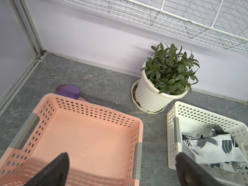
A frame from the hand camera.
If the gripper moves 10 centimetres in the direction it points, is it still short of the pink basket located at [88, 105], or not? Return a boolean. True
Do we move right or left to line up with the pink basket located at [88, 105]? Left.
